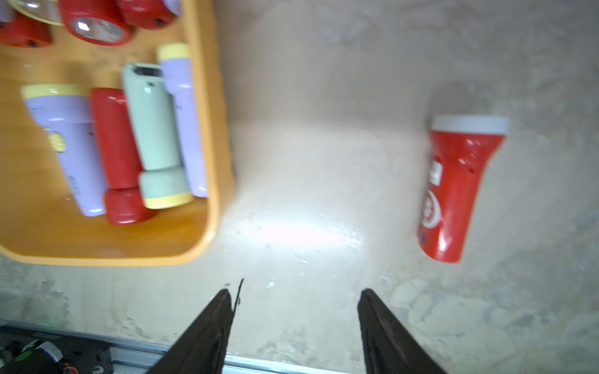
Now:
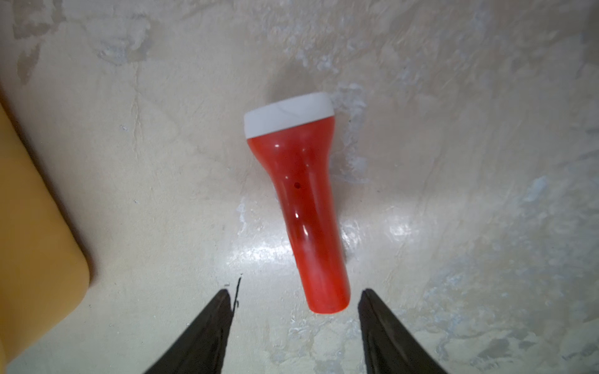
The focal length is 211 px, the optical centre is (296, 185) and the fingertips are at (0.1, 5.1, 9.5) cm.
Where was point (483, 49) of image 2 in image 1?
[590, 119]
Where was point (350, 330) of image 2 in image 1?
[427, 287]
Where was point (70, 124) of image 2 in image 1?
[265, 74]
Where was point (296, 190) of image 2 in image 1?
[469, 174]
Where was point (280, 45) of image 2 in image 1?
[460, 72]
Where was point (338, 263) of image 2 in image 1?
[465, 231]
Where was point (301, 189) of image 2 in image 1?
[473, 174]
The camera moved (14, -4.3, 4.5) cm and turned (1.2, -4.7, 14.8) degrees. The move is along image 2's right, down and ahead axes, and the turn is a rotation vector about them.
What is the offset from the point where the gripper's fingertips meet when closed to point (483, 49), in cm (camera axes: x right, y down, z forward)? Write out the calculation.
Match in image 1: (590, 119)
Lens distortion: small
Without the rotation = (590, 119) rotated by (-1.2, 4.7, -14.8) degrees = (613, 32)
Shift in x = 613 - 483 = 130 px
Pixels from centre = 613 - 296 = 317 px
Depth = (focal length * move right - pixels from centre * move ahead) / shift = (211 * 14 - 317 * 4.5) / 130 = (2954 - 1426.5) / 130 = 1527.5 / 130 = 11.8 cm
Right of the camera: about 10.5 cm
Down from the camera: about -7.2 cm
Offset = (right, down, depth) - fingertips = (10.5, -7.2, 11.8) - (0.1, 5.1, 9.5) = (10.4, -12.3, 2.3) cm
Would the fingertips close on that exact spot? no
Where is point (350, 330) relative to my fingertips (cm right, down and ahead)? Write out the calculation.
Match in image 1: (427, 287)
Lens distortion: small
Without the rotation = (427, 287) rotated by (-1.2, 4.7, -14.8) degrees = (478, 257)
Shift in x = 478 - 350 = 128 px
Pixels from centre = 478 - 296 = 182 px
Depth = (focal length * move right - pixels from centre * move ahead) / shift = (211 * 14 - 182 * 4.5) / 128 = (2954 - 819) / 128 = 2135 / 128 = 16.7 cm
Right of the camera: about 4.3 cm
Down from the camera: about 10.8 cm
Offset = (right, down, depth) - fingertips = (4.3, 10.8, 16.7) - (0.1, 5.1, 9.5) = (4.2, 5.7, 7.2) cm
Would the fingertips close on that exact spot? no
